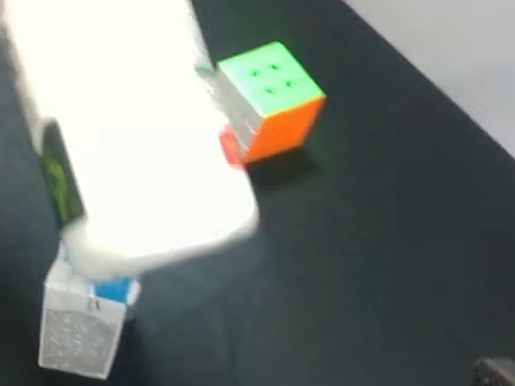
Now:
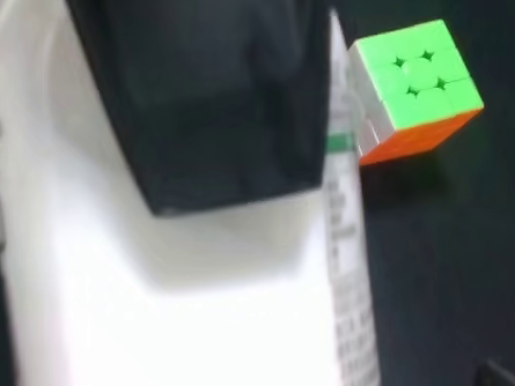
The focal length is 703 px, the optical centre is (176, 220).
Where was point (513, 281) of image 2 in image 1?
[383, 229]
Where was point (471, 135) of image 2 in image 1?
[327, 131]
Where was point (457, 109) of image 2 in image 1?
[306, 98]
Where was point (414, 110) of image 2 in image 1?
[274, 102]
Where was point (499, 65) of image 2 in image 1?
[337, 81]
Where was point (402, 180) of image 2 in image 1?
[281, 169]
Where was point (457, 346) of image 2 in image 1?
[351, 281]
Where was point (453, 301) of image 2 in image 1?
[340, 249]
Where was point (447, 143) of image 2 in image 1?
[310, 139]
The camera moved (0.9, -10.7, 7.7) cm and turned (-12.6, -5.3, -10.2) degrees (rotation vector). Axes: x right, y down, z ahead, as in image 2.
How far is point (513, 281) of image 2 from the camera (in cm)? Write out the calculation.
Same point in image 1: (383, 229)
Lens distortion: small
With the camera's turn undone = (383, 229) rotated by (12.6, 5.3, 10.2) degrees = (469, 116)
Disparity in y = 116 − 281 = -165 px
Pixels from centre = 116 − 220 = -104 px
Depth = (focal length × move down − pixels from centre × move ahead) / disparity = (703 × (-10.7) − (-104) × 7.7) / (-165) = (-7522.1 − (-800.8)) / (-165) = -6721.3 / (-165) = 40.7 cm
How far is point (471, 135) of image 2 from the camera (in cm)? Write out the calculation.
Same point in image 1: (327, 131)
Lens distortion: small
With the camera's turn undone = (327, 131) rotated by (12.6, 5.3, 10.2) degrees = (435, 0)
Disparity in y = 0 − 135 = -135 px
Pixels from centre = 0 − 220 = -220 px
Depth = (focal length × move down − pixels from centre × move ahead) / disparity = (703 × (-10.7) − (-220) × 7.7) / (-135) = (-7522.1 − (-1694)) / (-135) = -5828.1 / (-135) = 43.2 cm
